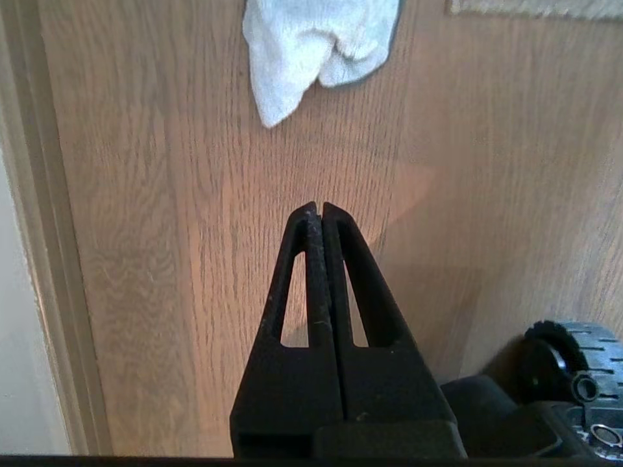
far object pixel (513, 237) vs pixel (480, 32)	pixel (513, 237)
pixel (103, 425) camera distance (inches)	23.3
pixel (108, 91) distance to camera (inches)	16.8
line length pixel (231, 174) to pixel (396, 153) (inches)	7.3
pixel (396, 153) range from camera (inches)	18.7
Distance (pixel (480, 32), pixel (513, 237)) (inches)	9.1
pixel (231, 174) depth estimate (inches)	18.6
